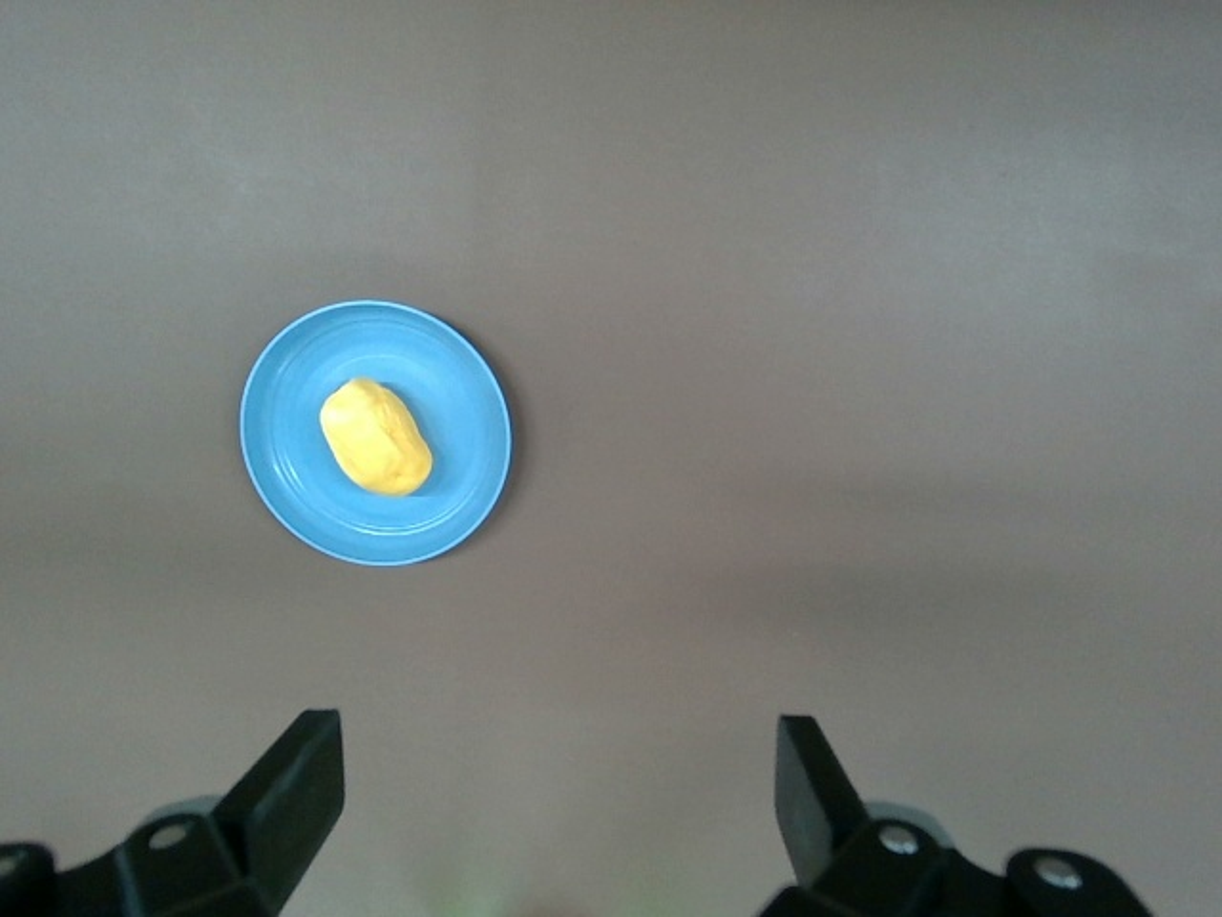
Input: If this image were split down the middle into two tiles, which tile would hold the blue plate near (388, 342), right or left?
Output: Left.
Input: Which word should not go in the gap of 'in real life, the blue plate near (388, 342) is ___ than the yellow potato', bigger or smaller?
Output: Smaller.
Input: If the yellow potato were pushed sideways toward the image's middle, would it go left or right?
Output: Right.
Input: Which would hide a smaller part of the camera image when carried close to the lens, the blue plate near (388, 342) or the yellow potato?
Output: The yellow potato.
